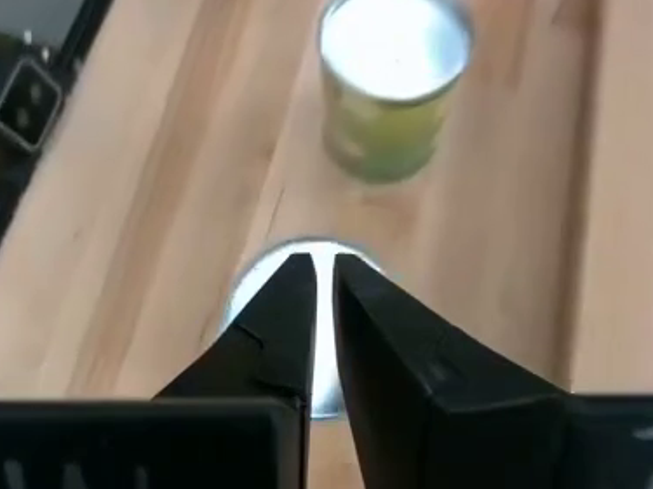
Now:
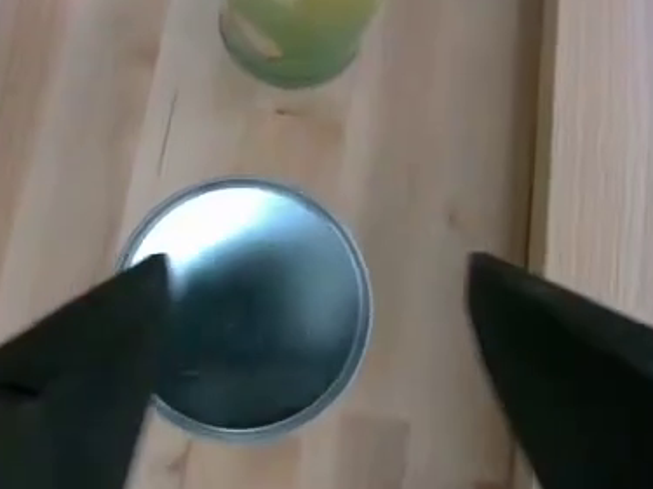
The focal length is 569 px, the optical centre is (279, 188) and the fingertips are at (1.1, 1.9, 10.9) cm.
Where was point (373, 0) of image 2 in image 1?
[433, 121]
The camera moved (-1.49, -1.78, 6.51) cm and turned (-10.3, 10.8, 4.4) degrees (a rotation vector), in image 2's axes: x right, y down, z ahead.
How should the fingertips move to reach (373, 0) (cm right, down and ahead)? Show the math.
Match in image 1: (433, 121)
Lens distortion: small
Without the rotation = (433, 121) rotated by (10.3, -10.8, -4.4) degrees = (316, 10)
Shift in x = 316 − 373 = -57 px
Pixels from centre = 316 − 279 = 37 px
Depth = (focal length × move right − pixels from centre × move ahead) / shift = (569 × (-1.49) − 37 × 6.51) / (-57) = (-847.81 − 240.87) / (-57) = -1088.68 / (-57) = 19.1 cm
Right of the camera = (x − centre x) × depth / focal length = (373 − 279) × 19.1 / 569 = 3.2 cm
Down from the camera = (y − centre y) × depth / focal length = (0 − 188) × 19.1 / 569 = -6.3 cm
From the fingertips = (right, down, depth) − fingertips = (3.2, -6.3, 19.1) − (1.1, 1.9, 10.9) = (2.1, -8.2, 8.2) cm
Between the fingers? no
